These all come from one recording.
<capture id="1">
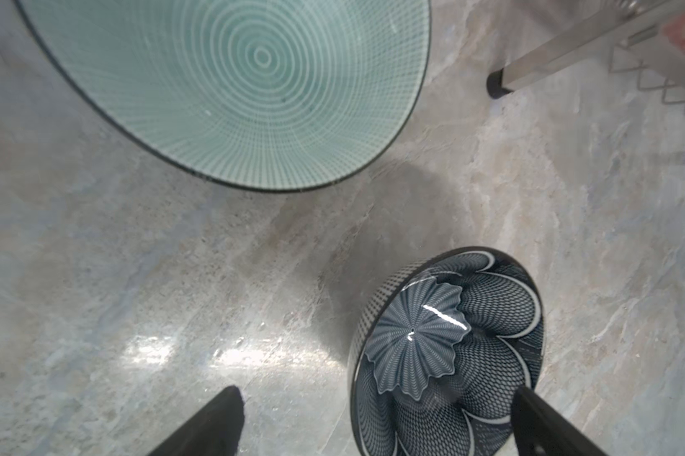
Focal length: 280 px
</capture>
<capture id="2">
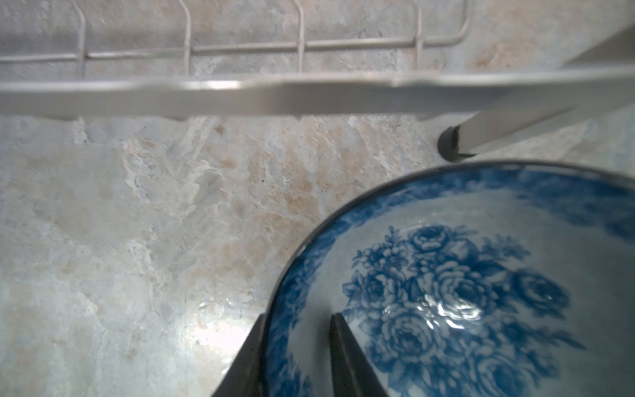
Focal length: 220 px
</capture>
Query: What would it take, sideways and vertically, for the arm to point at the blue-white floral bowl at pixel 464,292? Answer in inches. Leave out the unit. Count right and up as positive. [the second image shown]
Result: (+2.8, +0.5)
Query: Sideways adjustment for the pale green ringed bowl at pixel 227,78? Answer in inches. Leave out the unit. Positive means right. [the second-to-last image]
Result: -2.5
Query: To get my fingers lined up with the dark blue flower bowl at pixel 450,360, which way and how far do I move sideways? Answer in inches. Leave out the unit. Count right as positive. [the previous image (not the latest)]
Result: +1.9
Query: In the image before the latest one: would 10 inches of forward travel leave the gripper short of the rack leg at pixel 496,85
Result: No.
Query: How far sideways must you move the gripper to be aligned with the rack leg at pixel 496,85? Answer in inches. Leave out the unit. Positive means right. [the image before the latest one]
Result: +3.1
